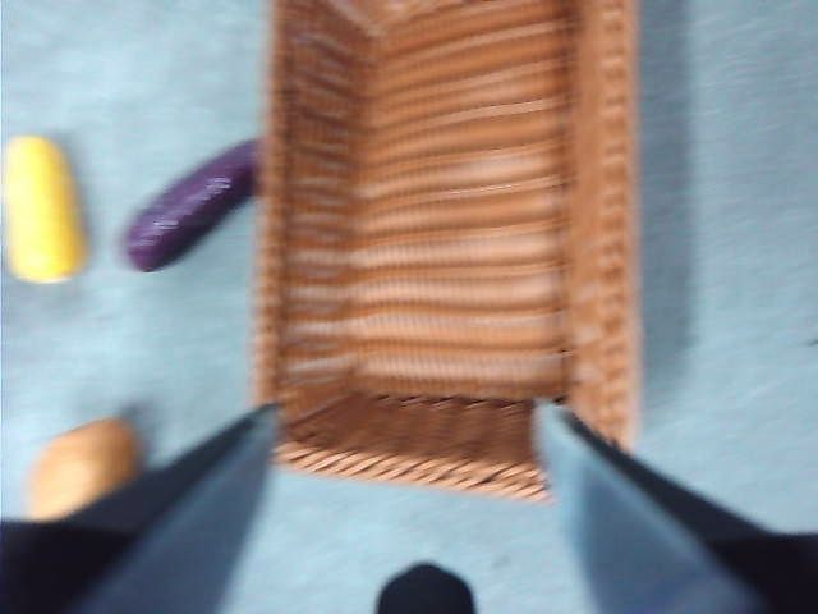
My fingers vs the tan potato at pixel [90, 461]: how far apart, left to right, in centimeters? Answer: Left: 21.4 centimeters.
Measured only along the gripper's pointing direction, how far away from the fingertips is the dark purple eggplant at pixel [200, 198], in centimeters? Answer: Approximately 26.9 centimeters.
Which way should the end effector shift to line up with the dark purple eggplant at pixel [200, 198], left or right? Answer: Left.
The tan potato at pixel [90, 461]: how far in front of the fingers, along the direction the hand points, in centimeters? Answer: Approximately 21.0 centimeters.
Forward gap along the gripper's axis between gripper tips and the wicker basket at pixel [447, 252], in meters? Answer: Approximately 0.210 meters.
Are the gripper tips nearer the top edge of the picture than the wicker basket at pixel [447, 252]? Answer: No.
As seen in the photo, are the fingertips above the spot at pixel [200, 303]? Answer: No.
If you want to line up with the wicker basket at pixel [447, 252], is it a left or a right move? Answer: Right.
